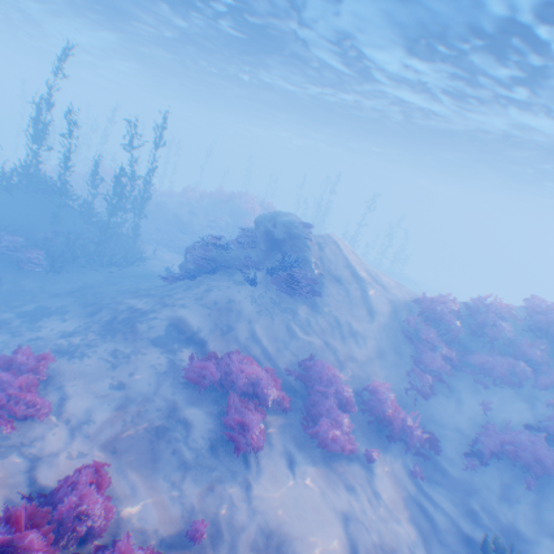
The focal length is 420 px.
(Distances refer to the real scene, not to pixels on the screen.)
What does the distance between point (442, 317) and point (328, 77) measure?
17.4 meters

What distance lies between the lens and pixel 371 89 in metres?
25.8

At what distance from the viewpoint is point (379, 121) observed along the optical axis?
111ft

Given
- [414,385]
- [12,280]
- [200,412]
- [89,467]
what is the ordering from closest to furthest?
[89,467] → [200,412] → [414,385] → [12,280]

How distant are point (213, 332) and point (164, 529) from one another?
19.4 feet

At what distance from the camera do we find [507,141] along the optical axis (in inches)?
1124

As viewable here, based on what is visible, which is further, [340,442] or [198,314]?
[198,314]

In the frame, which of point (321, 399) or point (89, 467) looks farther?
point (321, 399)

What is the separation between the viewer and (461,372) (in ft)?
46.7

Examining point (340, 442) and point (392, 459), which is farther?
point (392, 459)

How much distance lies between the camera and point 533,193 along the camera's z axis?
46.0 m

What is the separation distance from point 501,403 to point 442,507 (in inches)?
165

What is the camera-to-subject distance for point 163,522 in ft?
23.1

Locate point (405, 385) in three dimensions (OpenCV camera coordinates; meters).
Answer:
(3.99, 3.46, 13.32)

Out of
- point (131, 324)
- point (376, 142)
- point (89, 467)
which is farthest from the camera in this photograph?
point (376, 142)

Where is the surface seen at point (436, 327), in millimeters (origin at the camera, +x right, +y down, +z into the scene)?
(5708, 1851, 15425)

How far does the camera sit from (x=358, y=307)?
14586mm

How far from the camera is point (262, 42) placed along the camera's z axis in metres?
23.0

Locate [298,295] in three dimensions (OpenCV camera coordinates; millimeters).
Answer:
(650, 640, 13504)

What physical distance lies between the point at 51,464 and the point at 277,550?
438cm

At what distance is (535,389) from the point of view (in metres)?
13.5

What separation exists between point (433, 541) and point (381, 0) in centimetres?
1662

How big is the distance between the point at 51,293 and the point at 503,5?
1781cm
